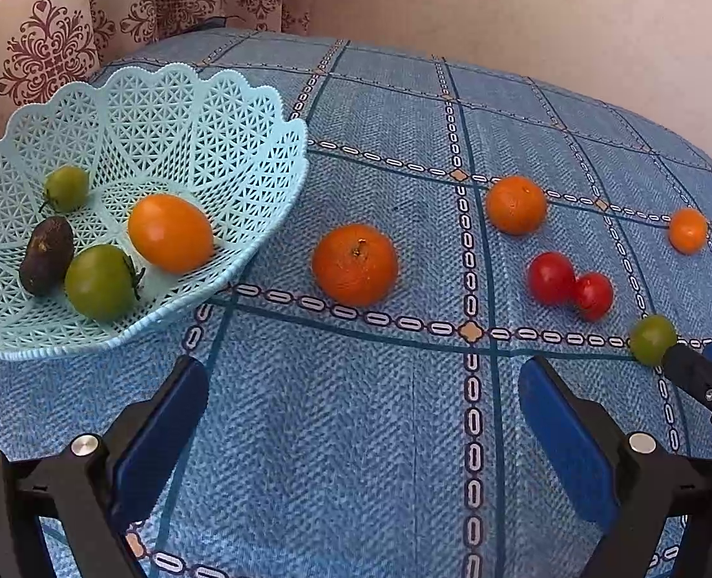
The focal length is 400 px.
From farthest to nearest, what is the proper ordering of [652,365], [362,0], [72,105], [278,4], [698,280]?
[362,0]
[278,4]
[698,280]
[72,105]
[652,365]

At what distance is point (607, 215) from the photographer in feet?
0.880

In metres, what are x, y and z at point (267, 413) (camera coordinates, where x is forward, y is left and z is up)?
(0.152, 0.035, -0.051)

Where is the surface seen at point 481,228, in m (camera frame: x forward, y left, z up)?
(0.241, -0.079, 0.037)

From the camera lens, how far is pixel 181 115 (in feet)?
0.762

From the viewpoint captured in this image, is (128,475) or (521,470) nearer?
(128,475)

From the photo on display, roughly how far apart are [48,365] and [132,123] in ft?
0.569

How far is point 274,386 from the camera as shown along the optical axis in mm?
159

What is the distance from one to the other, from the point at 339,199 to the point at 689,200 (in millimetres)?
352

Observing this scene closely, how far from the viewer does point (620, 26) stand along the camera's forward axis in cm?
75.1

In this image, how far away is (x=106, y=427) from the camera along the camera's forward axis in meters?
0.135

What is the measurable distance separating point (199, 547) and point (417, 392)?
11.1 centimetres

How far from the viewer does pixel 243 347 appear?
16.8cm

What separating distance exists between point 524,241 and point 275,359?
0.559 feet

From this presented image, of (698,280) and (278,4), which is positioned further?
(278,4)

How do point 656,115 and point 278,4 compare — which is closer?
point 278,4

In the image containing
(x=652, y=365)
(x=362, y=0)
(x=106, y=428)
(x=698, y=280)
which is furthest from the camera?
(x=362, y=0)

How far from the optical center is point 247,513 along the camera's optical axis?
0.418ft

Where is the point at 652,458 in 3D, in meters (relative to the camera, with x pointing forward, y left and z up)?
(0.059, -0.060, -0.037)

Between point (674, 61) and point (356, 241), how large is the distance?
1301 millimetres

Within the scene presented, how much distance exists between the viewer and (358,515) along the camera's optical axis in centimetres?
13.5

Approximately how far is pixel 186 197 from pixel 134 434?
180 mm

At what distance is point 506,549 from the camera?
127 millimetres
